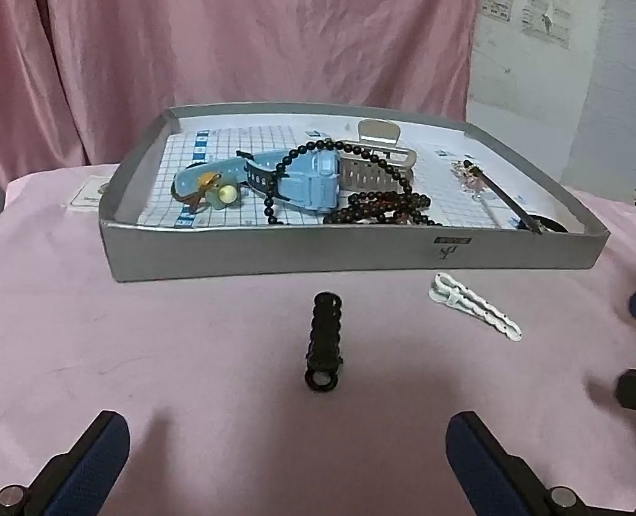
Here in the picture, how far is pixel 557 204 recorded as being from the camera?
29.9 cm

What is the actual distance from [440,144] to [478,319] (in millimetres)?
296

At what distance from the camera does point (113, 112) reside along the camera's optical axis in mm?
682

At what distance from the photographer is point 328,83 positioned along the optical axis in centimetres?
76.3

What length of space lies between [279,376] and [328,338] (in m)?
0.03

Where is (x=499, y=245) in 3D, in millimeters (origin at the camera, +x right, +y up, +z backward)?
(108, 10, -209)

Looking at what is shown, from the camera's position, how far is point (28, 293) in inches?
6.40

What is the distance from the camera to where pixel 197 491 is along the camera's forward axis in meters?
0.10

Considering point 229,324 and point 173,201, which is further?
point 173,201

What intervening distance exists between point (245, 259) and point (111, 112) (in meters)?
0.70

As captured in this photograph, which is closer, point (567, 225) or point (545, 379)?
point (545, 379)

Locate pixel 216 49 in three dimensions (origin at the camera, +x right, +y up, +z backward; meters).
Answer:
(-0.202, 0.451, -0.703)

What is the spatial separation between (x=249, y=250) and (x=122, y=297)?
0.07 m

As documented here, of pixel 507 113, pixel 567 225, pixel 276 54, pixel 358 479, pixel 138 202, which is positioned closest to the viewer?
pixel 358 479

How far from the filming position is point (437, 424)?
0.13 meters

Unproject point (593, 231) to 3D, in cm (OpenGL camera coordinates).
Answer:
(22.7, 3.0, -25.3)

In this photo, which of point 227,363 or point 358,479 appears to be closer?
point 358,479

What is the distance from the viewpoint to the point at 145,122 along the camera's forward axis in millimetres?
763

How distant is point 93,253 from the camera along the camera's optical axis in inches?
7.78

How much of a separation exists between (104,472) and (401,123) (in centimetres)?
42.5

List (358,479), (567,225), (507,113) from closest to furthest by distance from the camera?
(358,479) → (567,225) → (507,113)

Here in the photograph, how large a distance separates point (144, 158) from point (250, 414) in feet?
0.71

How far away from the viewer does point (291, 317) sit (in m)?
0.17
